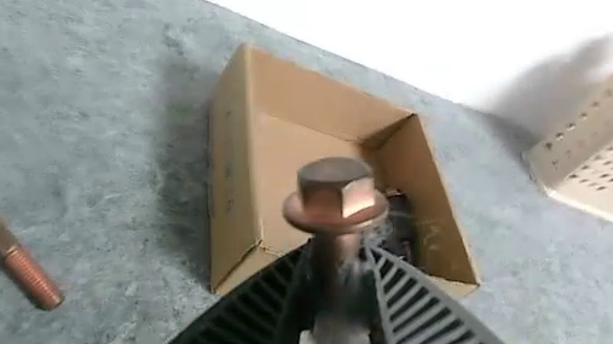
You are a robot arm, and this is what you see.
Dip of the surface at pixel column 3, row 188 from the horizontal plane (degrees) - 0 degrees
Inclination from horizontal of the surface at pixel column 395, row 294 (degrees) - 43 degrees
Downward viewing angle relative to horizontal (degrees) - 37 degrees
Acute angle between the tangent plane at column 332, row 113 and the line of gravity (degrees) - 1 degree
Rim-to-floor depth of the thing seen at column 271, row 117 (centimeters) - 5.0 centimetres
